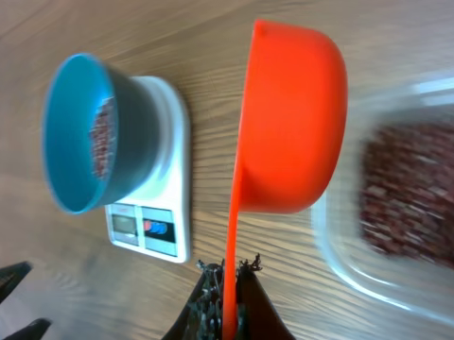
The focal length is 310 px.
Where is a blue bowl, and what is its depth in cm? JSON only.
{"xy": [88, 83], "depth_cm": 36.3}
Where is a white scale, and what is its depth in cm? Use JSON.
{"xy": [147, 216], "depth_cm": 37.5}
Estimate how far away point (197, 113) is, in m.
0.351
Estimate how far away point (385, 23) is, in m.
0.228
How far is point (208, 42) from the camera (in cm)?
34.2
